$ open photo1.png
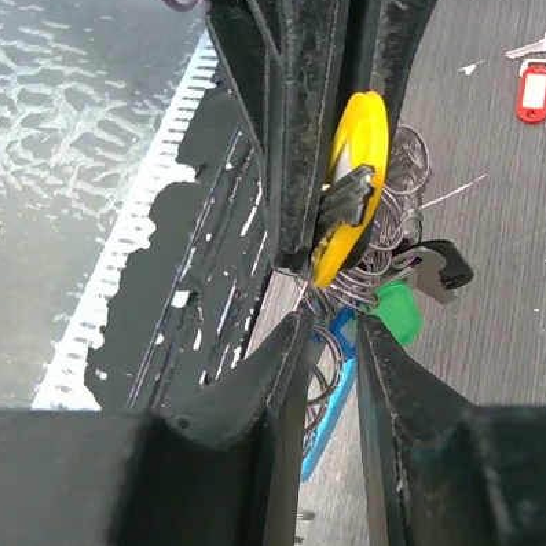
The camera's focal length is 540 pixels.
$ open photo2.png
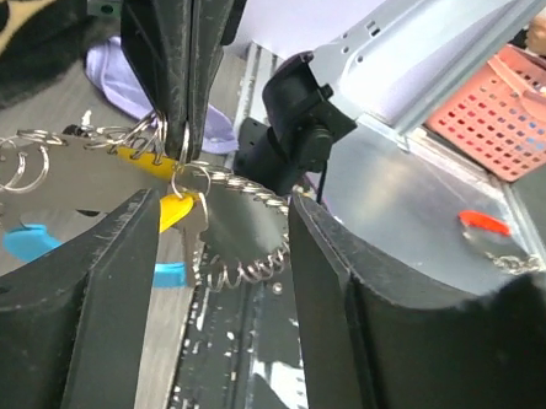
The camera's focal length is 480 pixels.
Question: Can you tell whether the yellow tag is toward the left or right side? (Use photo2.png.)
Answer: left

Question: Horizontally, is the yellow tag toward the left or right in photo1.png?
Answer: right

